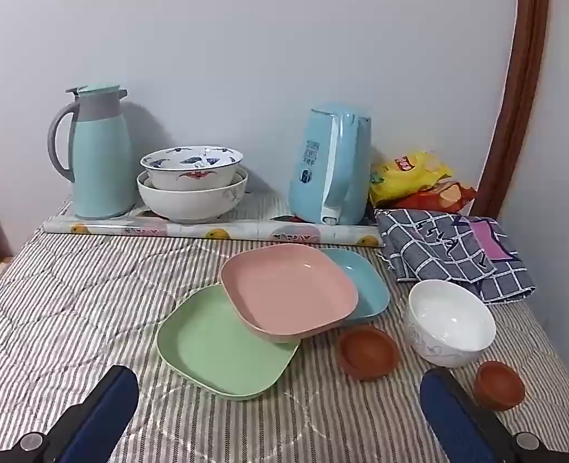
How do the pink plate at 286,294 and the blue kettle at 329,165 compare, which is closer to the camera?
the pink plate

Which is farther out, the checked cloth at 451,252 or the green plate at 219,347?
the checked cloth

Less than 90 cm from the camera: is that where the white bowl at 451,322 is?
yes

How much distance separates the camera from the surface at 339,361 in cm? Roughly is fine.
about 33 cm

